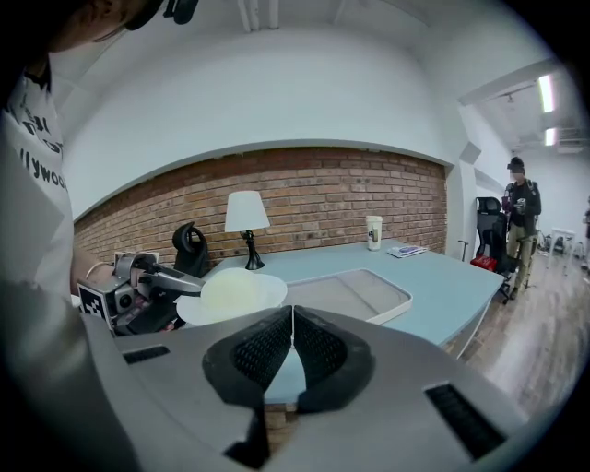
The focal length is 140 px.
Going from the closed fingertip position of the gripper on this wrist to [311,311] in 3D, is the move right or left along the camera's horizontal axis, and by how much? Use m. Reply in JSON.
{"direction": "right", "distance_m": 0.020}

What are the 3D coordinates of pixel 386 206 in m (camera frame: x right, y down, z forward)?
(0.723, -0.247, 0.965)

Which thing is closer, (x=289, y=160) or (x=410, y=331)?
(x=410, y=331)

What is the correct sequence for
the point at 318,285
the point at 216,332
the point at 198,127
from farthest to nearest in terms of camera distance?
the point at 198,127 > the point at 318,285 > the point at 216,332

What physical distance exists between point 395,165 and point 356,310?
3.944 ft

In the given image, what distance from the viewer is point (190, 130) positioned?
632mm

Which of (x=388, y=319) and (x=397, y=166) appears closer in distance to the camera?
(x=388, y=319)

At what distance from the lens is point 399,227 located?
1.00 m

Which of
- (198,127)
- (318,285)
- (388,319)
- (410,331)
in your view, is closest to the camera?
(410,331)

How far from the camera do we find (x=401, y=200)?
0.97 meters

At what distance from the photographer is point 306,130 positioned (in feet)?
2.32

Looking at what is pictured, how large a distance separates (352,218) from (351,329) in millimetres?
983

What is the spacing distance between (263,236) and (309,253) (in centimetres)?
32.6

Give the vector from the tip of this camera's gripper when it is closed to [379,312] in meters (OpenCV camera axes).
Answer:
(0.200, 0.119, 0.159)

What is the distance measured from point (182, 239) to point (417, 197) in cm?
172.2

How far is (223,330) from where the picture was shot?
68 mm

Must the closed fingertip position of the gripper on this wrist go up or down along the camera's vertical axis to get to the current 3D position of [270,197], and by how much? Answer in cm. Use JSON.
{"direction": "up", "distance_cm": 31.3}

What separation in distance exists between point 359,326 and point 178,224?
1.19m

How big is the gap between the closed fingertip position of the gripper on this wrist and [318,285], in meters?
0.35

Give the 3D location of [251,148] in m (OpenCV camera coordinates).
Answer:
(-0.265, -0.543, 0.750)

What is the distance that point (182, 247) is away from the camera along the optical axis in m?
0.56

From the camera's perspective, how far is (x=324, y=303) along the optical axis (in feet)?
1.12

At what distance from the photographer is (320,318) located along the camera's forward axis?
0.09m

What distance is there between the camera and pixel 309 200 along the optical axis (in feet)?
2.99

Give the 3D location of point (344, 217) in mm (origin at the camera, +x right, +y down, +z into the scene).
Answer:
(352, -144, 948)

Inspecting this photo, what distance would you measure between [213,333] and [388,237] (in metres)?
1.24

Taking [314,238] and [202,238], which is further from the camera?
[314,238]
